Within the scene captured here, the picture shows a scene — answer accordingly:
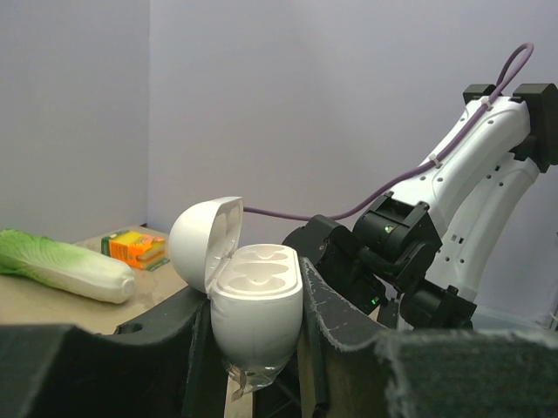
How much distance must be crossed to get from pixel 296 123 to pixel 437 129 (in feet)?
0.988

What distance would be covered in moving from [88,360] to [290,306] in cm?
6.4

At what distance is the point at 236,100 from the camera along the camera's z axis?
0.830 metres

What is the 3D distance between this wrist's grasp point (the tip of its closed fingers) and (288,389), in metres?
0.233

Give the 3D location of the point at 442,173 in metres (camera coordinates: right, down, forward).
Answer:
(0.170, -0.041, 0.363)

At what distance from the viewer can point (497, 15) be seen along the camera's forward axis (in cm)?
60.8

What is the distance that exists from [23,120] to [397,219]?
2.306ft

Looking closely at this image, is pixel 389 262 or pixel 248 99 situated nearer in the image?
pixel 389 262

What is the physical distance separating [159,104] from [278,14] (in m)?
0.394

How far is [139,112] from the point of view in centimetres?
89.5

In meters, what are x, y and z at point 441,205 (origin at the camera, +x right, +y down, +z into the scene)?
(0.164, -0.007, 0.353)

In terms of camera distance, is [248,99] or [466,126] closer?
[466,126]

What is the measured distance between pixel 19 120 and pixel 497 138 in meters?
0.787

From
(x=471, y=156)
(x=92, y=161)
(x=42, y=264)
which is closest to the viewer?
(x=471, y=156)

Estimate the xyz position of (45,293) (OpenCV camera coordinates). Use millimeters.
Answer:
(-416, 143, 586)

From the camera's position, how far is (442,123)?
26.57 inches

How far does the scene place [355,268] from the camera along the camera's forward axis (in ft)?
1.047

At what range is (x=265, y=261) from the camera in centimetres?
11.8

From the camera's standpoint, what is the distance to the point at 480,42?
2.048 ft

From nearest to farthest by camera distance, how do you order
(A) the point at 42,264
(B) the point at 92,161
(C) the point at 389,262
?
(C) the point at 389,262 → (A) the point at 42,264 → (B) the point at 92,161

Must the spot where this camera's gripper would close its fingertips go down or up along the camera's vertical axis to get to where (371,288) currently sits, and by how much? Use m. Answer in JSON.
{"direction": "down", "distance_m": 0.052}

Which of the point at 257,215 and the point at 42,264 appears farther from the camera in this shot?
the point at 257,215

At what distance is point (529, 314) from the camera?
2.270 ft

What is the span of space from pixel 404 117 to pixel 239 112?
0.386 metres

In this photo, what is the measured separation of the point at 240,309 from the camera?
0.298 ft

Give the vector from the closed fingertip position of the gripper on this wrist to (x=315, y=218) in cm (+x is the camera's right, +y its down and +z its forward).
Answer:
(3.7, -1.8, 17.6)

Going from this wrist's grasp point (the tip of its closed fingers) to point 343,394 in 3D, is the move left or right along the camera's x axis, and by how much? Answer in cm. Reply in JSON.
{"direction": "right", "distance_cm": 1.7}
